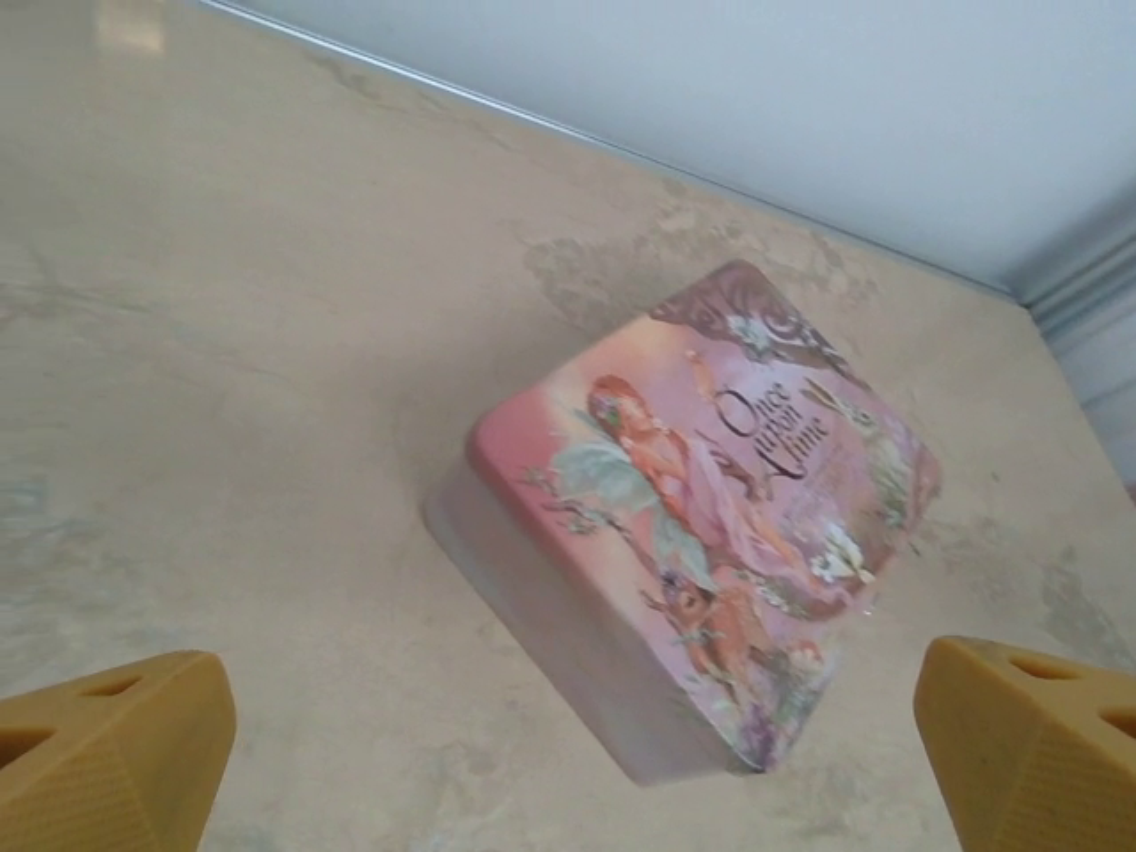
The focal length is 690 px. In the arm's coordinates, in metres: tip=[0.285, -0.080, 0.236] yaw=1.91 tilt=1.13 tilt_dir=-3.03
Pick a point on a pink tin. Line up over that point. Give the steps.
Pink tin: at (710, 515)
Spot straight below the gripper: (301, 821)
Gap right in the image ≈ 0.137 m
Gap up in the image ≈ 0.120 m
Image right, in the arm's axes = (cos(yaw), sin(yaw)) = (cos(1.91), sin(1.91)) = (-0.333, 0.943)
Image up, in the arm's axes = (-sin(yaw), cos(yaw)) = (-0.943, -0.333)
Move = gap right × image right + gap up × image up = 0.137 × (-0.333, 0.943) + 0.120 × (-0.943, -0.333) = (-0.159, 0.089) m
Goal = tip + move = (0.285, -0.080) + (-0.159, 0.089) = (0.126, 0.009) m
Distance to move = √((-0.159)² + 0.089²) = 0.182 m
Lined up to begin with (within 0.02 m)? 0.182 ≥ 0.02, so no
